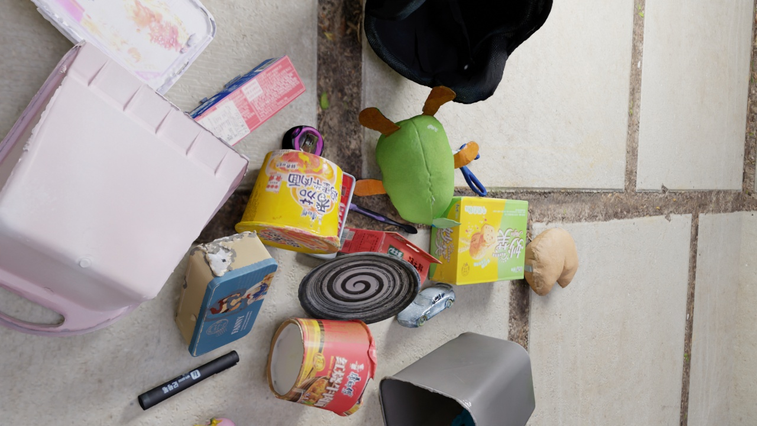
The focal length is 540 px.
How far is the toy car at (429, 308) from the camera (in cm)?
95.1
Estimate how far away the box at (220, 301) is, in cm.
65.4
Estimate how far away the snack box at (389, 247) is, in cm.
83.4
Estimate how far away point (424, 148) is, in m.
0.830
